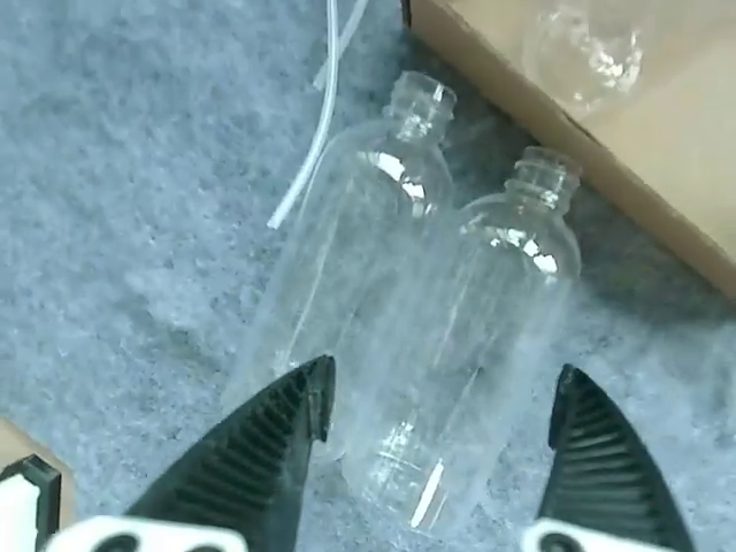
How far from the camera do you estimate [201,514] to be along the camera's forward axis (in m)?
0.081

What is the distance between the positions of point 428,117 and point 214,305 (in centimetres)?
9.5

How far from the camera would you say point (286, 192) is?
0.571ft

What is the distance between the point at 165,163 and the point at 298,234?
0.167 ft

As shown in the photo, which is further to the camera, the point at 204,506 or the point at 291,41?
the point at 291,41

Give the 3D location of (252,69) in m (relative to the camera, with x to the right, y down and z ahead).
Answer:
(-0.042, -0.068, 0.171)

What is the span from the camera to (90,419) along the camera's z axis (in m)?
0.185

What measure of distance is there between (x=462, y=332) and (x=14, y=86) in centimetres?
17.3

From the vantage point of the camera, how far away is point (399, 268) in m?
0.169

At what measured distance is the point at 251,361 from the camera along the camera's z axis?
0.179m

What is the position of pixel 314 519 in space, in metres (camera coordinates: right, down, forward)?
(-0.024, 0.085, 0.183)

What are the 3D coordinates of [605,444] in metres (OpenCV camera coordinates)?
(0.041, 0.031, 0.096)

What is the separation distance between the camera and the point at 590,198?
0.168m

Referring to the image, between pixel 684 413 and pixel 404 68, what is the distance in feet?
0.476

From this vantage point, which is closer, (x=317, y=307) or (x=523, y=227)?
(x=523, y=227)

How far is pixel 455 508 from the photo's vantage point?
0.179 metres

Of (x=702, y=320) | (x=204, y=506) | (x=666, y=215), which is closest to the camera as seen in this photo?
(x=204, y=506)

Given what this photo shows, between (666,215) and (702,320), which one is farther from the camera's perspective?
(702,320)

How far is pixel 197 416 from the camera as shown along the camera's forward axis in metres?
0.183

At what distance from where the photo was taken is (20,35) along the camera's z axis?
17.5cm

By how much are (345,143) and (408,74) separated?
0.029 meters

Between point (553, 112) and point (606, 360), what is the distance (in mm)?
85

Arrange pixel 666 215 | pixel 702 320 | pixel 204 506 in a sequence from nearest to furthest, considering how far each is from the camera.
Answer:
pixel 204 506 → pixel 666 215 → pixel 702 320
